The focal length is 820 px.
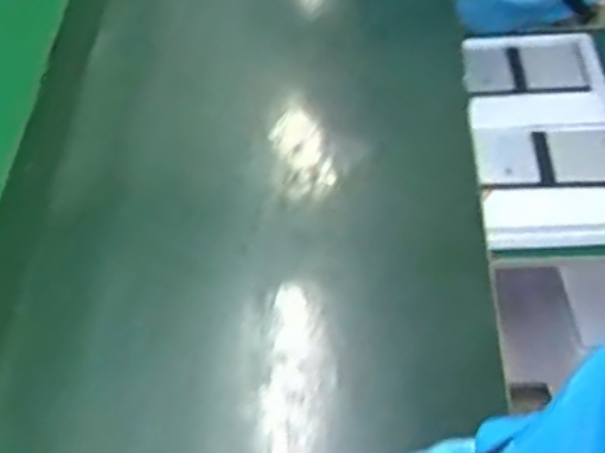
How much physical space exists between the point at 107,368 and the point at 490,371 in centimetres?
28.6

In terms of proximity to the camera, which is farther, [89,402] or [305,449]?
[89,402]

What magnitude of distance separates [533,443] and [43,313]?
395 millimetres

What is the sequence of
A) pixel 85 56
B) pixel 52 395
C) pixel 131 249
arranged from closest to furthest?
pixel 52 395 < pixel 131 249 < pixel 85 56

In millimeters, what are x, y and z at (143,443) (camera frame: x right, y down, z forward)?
(-115, 159, 599)

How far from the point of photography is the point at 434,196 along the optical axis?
2.246 feet

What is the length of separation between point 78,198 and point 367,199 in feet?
0.805

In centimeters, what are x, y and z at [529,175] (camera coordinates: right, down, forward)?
(26.1, -5.8, 93.2)

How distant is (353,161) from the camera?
0.715m

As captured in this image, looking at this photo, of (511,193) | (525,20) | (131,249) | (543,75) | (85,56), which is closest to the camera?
(131,249)

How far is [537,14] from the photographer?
1.188 metres

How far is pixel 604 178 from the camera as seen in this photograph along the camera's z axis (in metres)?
0.926

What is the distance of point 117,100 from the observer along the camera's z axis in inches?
31.03

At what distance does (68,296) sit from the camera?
649mm

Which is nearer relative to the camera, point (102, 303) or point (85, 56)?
point (102, 303)

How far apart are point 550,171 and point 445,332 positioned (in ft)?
1.384

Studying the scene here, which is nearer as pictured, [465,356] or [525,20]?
[465,356]

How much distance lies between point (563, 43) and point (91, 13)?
23.39 inches

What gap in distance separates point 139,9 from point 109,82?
0.381ft

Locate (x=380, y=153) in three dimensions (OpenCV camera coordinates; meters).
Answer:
(0.069, -0.065, 0.724)

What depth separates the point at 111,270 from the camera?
66.9 centimetres

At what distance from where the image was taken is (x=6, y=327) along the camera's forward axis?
62.4 centimetres

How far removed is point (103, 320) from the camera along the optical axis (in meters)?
0.646
